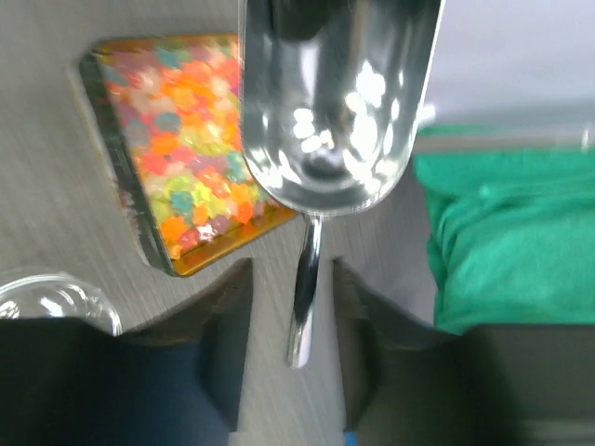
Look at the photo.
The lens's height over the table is 0.297 metres.
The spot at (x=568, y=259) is 0.249 metres above the table.
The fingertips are 0.195 metres off the table.
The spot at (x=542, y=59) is 0.184 metres above the table.
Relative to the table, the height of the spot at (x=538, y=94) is 0.179 metres.
